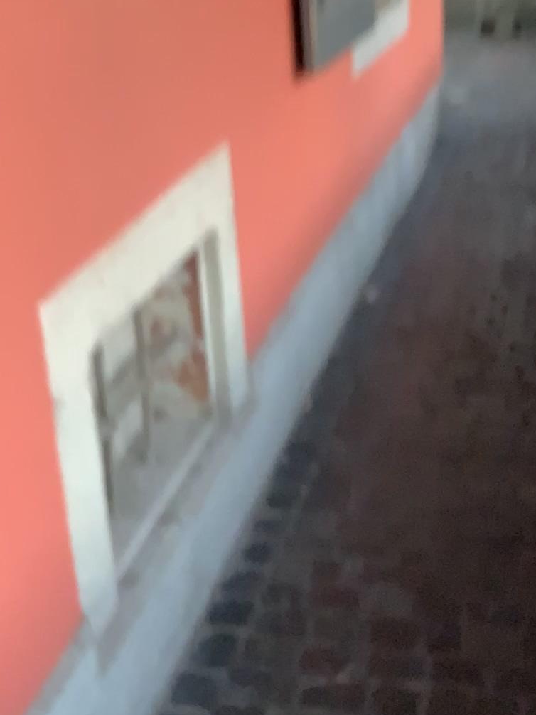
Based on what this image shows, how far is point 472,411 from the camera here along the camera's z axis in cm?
278

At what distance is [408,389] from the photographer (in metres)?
2.92

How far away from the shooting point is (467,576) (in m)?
2.18

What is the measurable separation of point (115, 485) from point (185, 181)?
548 millimetres

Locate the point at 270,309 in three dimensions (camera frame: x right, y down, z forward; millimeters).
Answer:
(6, -117, 2821)

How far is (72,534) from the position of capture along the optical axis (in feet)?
5.46

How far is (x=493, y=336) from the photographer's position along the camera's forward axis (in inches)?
125

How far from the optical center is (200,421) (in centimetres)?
239

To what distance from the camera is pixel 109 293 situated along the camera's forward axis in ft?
5.72

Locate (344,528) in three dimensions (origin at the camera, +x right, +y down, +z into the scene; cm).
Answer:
(16, 35, 236)

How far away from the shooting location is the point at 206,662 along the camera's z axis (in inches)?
79.6

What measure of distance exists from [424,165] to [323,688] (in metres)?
3.19

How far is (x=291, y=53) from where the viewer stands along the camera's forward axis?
2.76 metres

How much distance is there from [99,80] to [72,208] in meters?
0.21

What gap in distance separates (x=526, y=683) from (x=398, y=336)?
1445 millimetres

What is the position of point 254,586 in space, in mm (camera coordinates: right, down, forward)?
(-26, 435, 2207)
